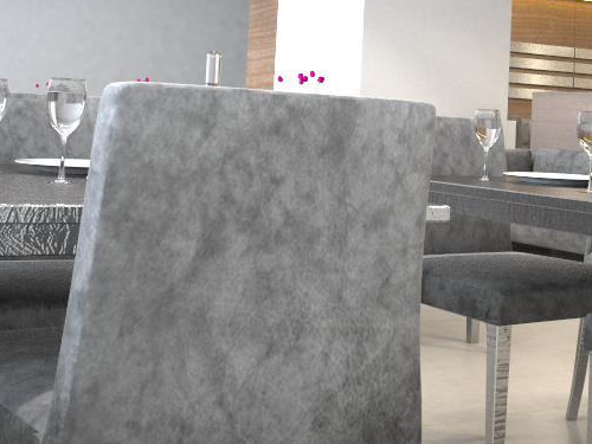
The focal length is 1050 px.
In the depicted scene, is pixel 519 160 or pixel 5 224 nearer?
pixel 5 224

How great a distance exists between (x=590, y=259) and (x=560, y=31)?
23.2 feet

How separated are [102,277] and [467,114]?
6.54 m

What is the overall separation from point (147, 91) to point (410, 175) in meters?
0.32

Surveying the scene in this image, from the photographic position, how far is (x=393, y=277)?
114 cm

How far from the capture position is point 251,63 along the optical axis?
838 centimetres

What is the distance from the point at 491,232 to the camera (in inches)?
96.3

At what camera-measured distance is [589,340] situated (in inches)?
68.3

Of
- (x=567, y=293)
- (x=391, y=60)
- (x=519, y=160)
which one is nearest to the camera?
(x=567, y=293)

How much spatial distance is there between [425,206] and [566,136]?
5714mm

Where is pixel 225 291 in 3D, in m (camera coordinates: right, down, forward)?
(-0.07, 0.07, 1.03)

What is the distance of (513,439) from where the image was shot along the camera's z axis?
8.45 ft

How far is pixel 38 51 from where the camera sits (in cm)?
1037

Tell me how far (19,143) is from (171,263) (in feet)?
3.55

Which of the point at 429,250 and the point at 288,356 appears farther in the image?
the point at 429,250

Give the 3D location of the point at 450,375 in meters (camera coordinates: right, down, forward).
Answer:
(0.46, 0.45, 3.20)

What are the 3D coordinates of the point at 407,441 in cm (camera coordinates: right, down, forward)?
(12, 24, 118)

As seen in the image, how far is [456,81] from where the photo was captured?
285 inches

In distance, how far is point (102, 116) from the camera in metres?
0.94

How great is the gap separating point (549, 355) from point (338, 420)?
8.32 ft

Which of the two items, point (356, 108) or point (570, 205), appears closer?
point (356, 108)

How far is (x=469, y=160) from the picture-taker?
2.40 meters

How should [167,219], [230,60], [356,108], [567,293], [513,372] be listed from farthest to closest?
1. [230,60]
2. [513,372]
3. [567,293]
4. [356,108]
5. [167,219]
